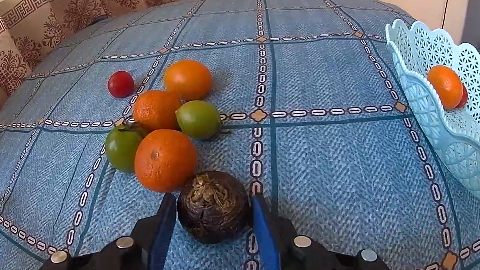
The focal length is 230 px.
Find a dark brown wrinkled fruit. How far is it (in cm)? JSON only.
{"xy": [213, 206], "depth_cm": 10.9}
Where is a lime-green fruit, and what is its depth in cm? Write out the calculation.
Location: (198, 119)
Opposite edges: (191, 100), (208, 139)
Apparent span = √((208 − 191)² + (139 − 100)²) = 43 px
Physical span ≈ 2.9 cm
Depth = focal length × physical span ÷ apparent span = 230 × 2.9 ÷ 43 = 15.5 cm
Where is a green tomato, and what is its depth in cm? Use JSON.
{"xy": [121, 146], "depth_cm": 14.1}
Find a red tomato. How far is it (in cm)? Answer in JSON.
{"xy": [120, 84], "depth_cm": 21.7}
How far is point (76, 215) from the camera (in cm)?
14.4
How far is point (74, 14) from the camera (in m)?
0.528
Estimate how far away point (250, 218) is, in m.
0.118
